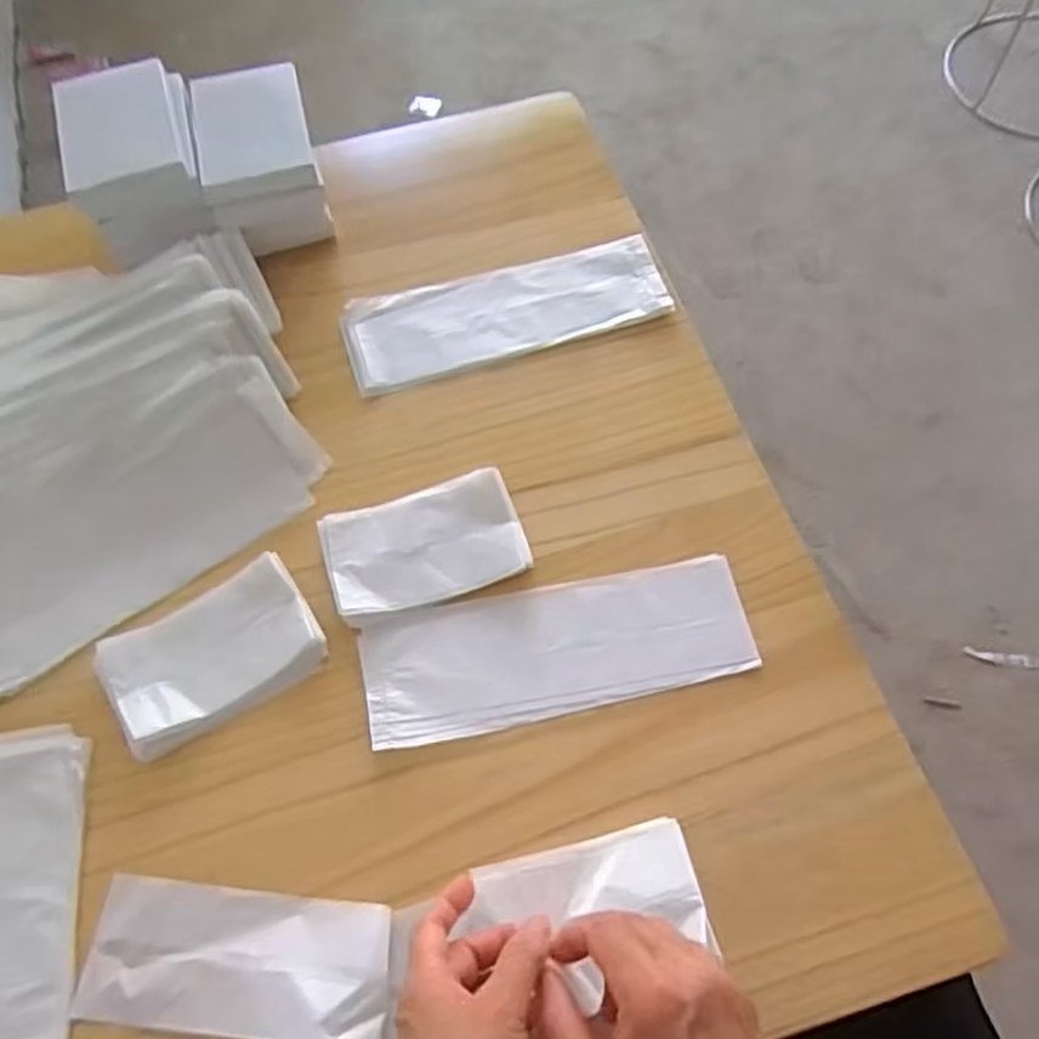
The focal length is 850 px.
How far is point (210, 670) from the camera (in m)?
0.54
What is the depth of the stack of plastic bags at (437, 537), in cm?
58.4
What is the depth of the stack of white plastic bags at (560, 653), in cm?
55.4
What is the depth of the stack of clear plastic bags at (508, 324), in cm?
68.5
